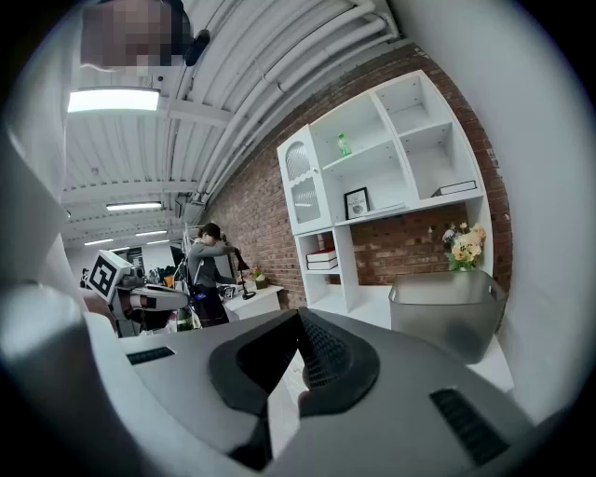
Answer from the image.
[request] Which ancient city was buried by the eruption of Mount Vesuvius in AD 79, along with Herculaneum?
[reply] Pompeii
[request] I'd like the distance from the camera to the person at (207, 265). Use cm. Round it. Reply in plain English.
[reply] About 119 centimetres from the camera.
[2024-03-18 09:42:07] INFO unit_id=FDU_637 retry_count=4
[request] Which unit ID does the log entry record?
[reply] FDU_637
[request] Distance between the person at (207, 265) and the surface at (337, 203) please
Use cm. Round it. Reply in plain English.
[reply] That's roughly 124 centimetres.
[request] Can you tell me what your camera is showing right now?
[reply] It's a fisheye view past a gripper into an office-like room with a brick wall, a white shelving unit, a grey bin and people in the background.
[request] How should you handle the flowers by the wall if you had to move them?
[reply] Grip them gently low down, by the base or container, so the blooms aren't crushed.
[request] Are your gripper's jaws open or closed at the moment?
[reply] The jaws look closed or nearly closed, with their tips together.
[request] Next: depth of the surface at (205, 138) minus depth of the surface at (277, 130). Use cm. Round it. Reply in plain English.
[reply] Roughly 23 centimetres farther from the camera.
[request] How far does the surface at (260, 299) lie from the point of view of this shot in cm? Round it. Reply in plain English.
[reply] The depth is 134 centimetres.
